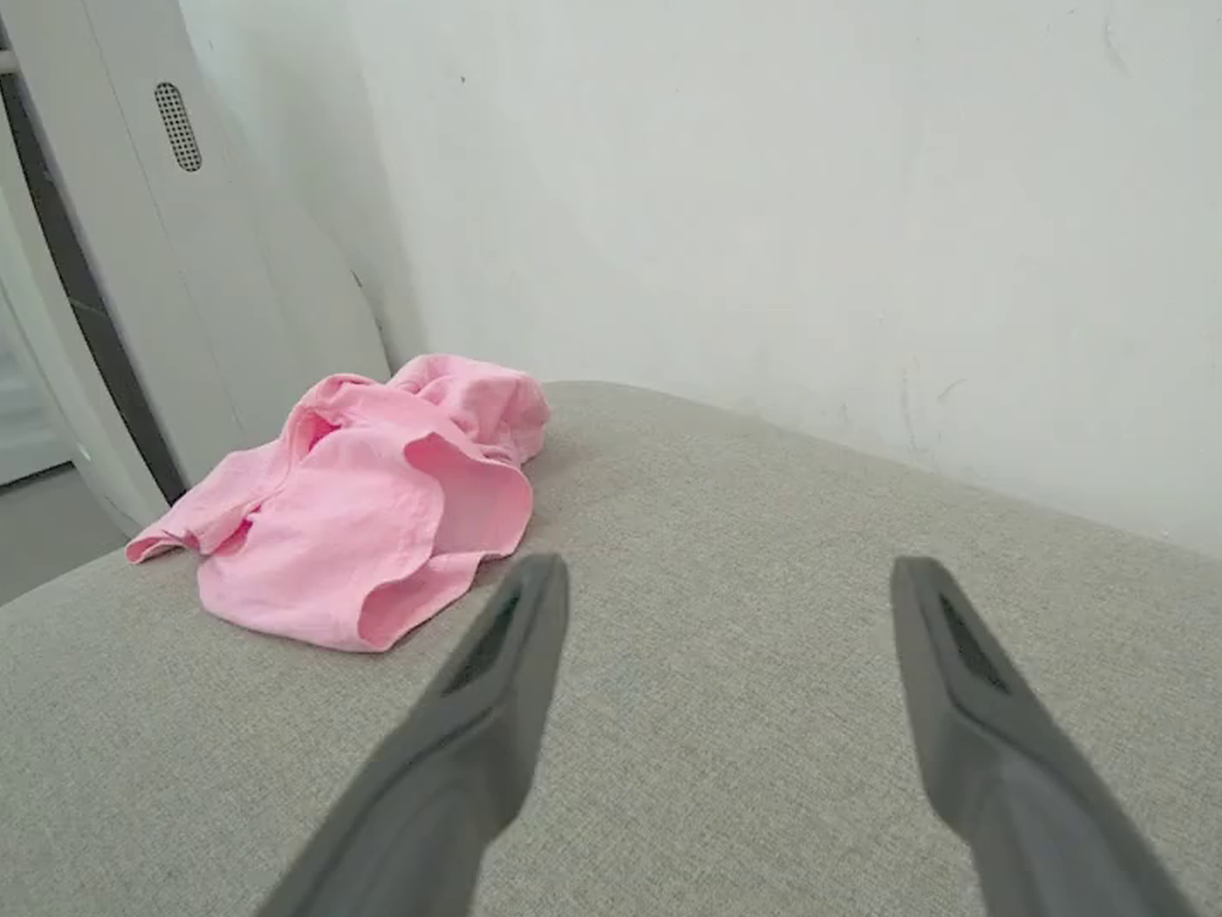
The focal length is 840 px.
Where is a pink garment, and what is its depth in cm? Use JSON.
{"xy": [349, 519], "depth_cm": 39.0}
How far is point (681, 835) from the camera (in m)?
0.262
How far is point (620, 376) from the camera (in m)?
0.881
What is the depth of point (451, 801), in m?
0.075
